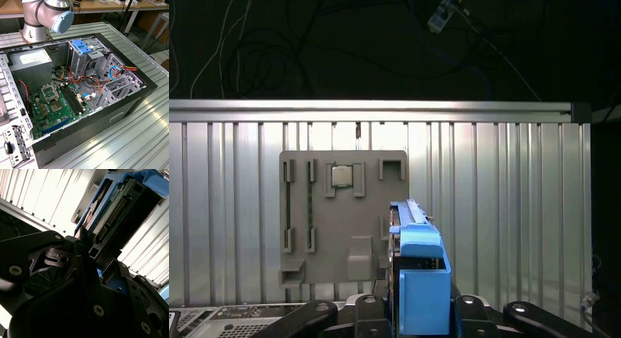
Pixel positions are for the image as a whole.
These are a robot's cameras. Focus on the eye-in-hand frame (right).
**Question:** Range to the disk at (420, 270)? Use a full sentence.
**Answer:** The range from the camera to the disk at (420, 270) is 10.4 centimeters.

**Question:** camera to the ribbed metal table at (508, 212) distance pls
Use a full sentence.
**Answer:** The picture puts the ribbed metal table at (508, 212) at a depth of 49.4 centimeters.

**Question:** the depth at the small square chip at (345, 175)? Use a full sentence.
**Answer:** In this image, the depth of the small square chip at (345, 175) is roughly 45.0 centimeters.

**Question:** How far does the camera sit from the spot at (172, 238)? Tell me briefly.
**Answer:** The spot at (172, 238) sits 44.6 centimeters from the camera.

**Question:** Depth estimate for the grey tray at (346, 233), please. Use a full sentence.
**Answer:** In this image, the depth of the grey tray at (346, 233) is roughly 45.7 centimeters.

